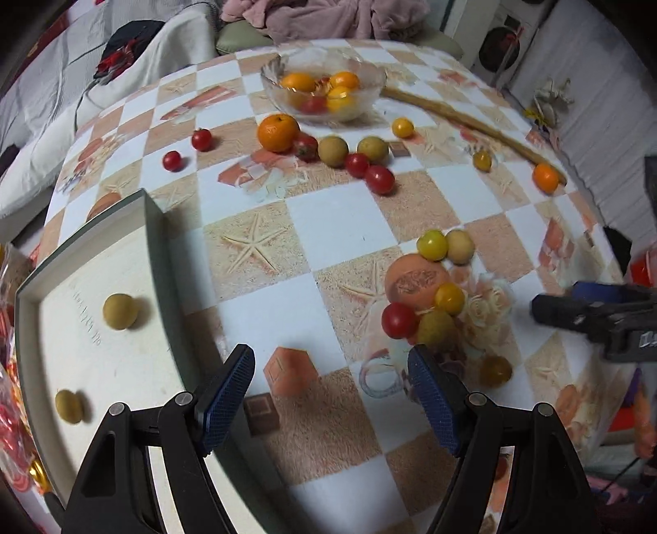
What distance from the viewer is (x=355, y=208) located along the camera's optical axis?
186mm

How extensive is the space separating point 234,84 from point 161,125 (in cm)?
11.1

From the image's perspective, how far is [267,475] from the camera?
4.71 inches

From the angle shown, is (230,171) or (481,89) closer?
(230,171)

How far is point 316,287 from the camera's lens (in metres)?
0.163

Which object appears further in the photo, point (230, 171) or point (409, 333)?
point (230, 171)

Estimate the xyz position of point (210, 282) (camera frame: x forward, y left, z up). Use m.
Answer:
(0.158, 0.082, -0.001)

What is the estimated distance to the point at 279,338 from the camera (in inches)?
5.91

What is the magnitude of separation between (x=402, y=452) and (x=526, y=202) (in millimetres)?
277

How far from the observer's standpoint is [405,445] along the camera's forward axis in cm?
13.2

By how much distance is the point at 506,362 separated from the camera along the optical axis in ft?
0.448

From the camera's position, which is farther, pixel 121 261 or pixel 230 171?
pixel 230 171

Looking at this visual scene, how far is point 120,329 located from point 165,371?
4.4 cm

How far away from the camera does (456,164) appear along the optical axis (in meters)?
0.218

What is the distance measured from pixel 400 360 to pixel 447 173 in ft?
0.587

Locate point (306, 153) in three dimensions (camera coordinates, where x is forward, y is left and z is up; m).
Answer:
(0.186, 0.020, 0.103)

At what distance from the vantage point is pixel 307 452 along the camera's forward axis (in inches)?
5.02
